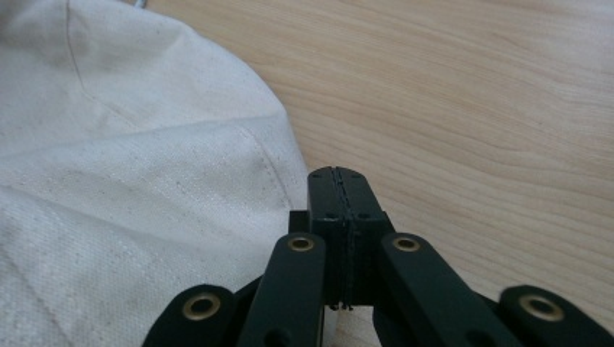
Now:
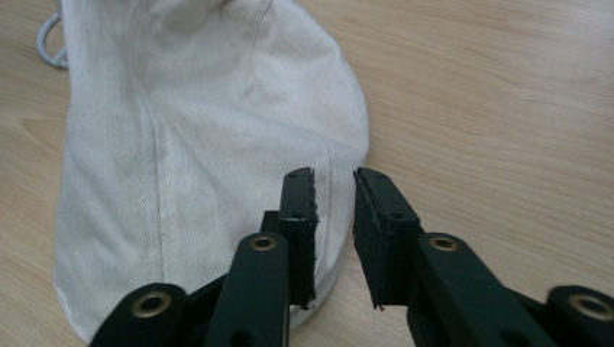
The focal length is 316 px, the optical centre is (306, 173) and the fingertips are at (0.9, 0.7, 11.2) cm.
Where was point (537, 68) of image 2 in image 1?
[587, 59]
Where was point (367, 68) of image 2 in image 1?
[364, 60]
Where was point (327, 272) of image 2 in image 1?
out of view
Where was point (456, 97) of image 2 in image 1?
[480, 98]
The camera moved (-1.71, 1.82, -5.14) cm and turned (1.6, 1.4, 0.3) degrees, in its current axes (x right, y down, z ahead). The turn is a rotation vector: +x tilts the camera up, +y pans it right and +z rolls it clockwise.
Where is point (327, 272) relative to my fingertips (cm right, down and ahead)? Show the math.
Match in image 1: out of view, so can't triangulate
Depth by eye ≈ 15.6 cm
Right of the camera = (x - centre x) · depth / focal length = (327 - 306) · 15.6 / 316 = 1.0 cm
Down from the camera = (y - centre y) · depth / focal length = (272 - 173) · 15.6 / 316 = 4.9 cm
From the fingertips = (right, down, depth) - fingertips = (1.0, 4.9, 15.6) - (0.9, 0.7, 11.2) = (0.1, 4.2, 4.4) cm
Between the fingers? no
